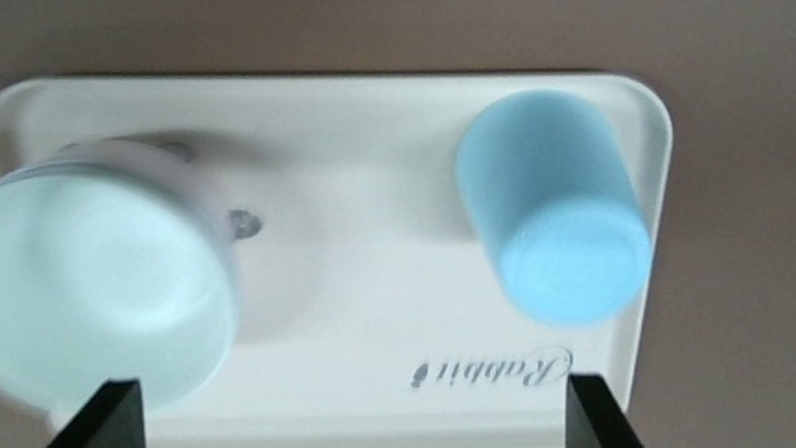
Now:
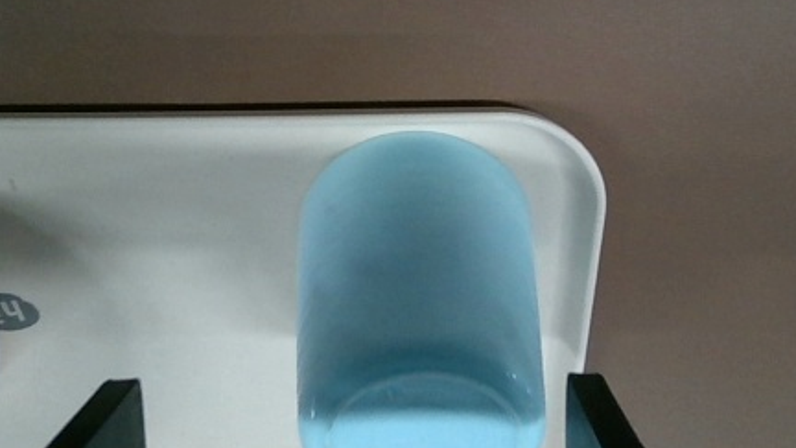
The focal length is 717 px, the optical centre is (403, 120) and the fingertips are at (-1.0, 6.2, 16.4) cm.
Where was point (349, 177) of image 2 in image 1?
[500, 117]
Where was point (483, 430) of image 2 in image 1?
[615, 258]
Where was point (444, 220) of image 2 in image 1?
[572, 139]
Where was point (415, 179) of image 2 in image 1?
[547, 116]
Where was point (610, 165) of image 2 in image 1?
[675, 112]
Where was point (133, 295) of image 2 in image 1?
[332, 212]
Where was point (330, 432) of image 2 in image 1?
[521, 261]
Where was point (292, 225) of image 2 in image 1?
[450, 158]
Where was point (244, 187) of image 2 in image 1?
[419, 130]
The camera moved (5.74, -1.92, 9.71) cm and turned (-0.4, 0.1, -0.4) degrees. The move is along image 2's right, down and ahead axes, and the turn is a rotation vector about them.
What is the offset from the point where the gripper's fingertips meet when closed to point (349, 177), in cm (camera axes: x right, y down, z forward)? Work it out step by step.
Same point in image 1: (500, 117)
Lens distortion: small
Corrected for the turn = (500, 117) rotated by (0.4, -0.1, 0.4) degrees = (499, 113)
Disparity in x = 499 - 349 = 150 px
Pixels from centre = 499 - 403 = 96 px
Depth = (focal length × move right - pixels from centre × move ahead) / disparity = (717 × 5.74 - 96 × 9.71) / 150 = (4115.58 - 932.16) / 150 = 3183.42 / 150 = 21.2 cm
Right of the camera = (x - centre x) × depth / focal length = (349 - 403) × 21.2 / 717 = -1.6 cm
Down from the camera = (y - centre y) × depth / focal length = (177 - 120) × 21.2 / 717 = 1.7 cm
From the fingertips = (right, down, depth) - fingertips = (-1.6, 1.7, 21.2) - (-1.0, 6.2, 16.4) = (-0.6, -4.5, 4.8) cm
Between the fingers? no
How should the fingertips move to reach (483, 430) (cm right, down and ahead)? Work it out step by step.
Same point in image 1: (615, 258)
Lens distortion: small
Corrected for the turn = (615, 258) rotated by (0.4, -0.1, 0.4) degrees = (612, 254)
Disparity in y = 254 - 430 = -176 px
Pixels from centre = 254 - 120 = 134 px
Depth = (focal length × move down - pixels from centre × move ahead) / disparity = (717 × (-1.92) - 134 × 9.71) / (-176) = (-1376.64 - 1301.14) / (-176) = -2677.78 / (-176) = 15.2 cm
Right of the camera = (x - centre x) × depth / focal length = (483 - 403) × 15.2 / 717 = 1.7 cm
Down from the camera = (y - centre y) × depth / focal length = (430 - 120) × 15.2 / 717 = 6.6 cm
From the fingertips = (right, down, depth) - fingertips = (1.7, 6.6, 15.2) - (-1.0, 6.2, 16.4) = (2.7, 0.4, -1.2) cm
Between the fingers? maybe
